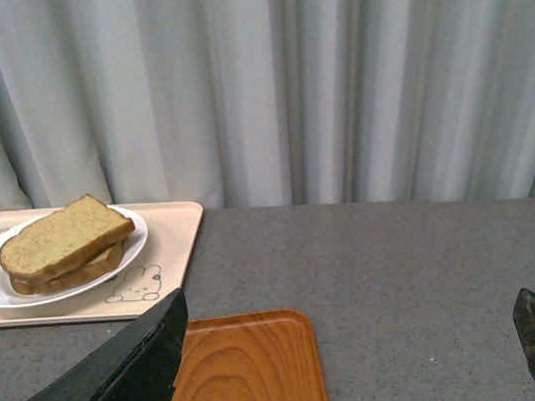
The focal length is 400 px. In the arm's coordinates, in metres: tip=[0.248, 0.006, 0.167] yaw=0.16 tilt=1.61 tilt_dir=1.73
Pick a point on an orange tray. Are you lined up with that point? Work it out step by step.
Orange tray: at (251, 386)
Where the gripper would land if it went straight down: below the picture
Gap right in the picture ≈ -0.075 m
Gap up in the picture ≈ 0.189 m
Picture right, in the arm's axes = (cos(yaw), sin(yaw)) = (cos(0.16), sin(0.16)) = (0.987, 0.159)
Picture up, in the arm's axes = (-sin(yaw), cos(yaw)) = (-0.159, 0.987)
Move = gap right × picture right + gap up × picture up = -0.075 × (0.987, 0.159) + 0.189 × (-0.159, 0.987) = (-0.104, 0.175) m
Target = tip + move = (0.248, 0.006) + (-0.104, 0.175) = (0.144, 0.181) m
Length of the move = √((-0.104)² + 0.175²) = 0.204 m
Lined up (within 0.02 m)? 0.204 ≥ 0.02, so no
